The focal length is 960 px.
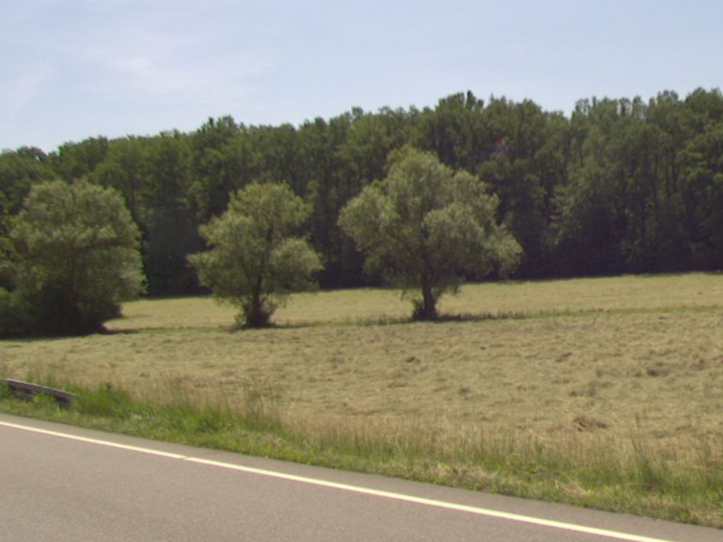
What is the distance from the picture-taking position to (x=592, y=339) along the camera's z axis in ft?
171

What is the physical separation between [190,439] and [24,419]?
528 cm

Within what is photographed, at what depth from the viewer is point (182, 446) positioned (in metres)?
12.0

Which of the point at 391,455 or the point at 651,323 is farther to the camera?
the point at 651,323

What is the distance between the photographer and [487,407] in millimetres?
26624

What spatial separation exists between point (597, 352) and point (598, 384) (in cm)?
1460

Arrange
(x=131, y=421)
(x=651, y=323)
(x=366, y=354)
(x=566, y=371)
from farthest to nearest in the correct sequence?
1. (x=651, y=323)
2. (x=366, y=354)
3. (x=566, y=371)
4. (x=131, y=421)

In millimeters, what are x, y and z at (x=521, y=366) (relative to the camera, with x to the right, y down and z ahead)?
(6679, 3843, 39122)

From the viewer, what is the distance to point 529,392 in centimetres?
2944

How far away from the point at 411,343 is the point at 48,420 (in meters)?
42.5

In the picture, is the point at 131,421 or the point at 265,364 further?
the point at 265,364

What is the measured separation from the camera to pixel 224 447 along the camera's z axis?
11.8m

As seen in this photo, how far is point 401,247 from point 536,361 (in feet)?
127

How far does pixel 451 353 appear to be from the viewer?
159ft

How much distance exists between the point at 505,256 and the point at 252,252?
21.3 m

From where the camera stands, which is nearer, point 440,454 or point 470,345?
point 440,454

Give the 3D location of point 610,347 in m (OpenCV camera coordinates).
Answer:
(12.20, 3.62, 45.55)

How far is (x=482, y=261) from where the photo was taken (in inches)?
3037

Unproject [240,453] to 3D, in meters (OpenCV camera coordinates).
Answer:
(-1.36, 2.08, 11.47)

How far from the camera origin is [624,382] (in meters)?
30.4

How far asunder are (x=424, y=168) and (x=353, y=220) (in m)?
7.20

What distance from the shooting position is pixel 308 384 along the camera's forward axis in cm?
3856

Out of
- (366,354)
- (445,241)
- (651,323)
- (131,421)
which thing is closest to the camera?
(131,421)
